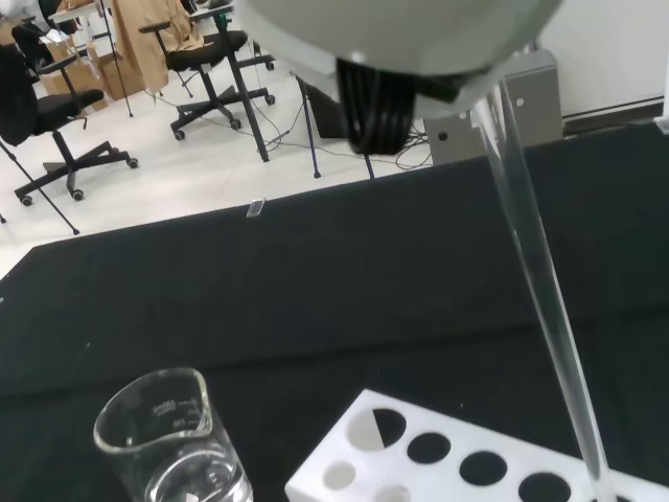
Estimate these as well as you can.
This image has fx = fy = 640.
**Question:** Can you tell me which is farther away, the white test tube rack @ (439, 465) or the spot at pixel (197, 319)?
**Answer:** the spot at pixel (197, 319)

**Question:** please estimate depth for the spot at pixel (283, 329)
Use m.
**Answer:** 0.586 m

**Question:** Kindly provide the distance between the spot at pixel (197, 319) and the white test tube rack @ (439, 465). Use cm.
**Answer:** 39.0 cm

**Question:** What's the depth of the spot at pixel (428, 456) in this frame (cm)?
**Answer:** 32.5 cm

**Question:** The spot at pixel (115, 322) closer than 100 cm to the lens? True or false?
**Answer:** true

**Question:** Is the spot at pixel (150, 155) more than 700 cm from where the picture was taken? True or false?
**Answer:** false

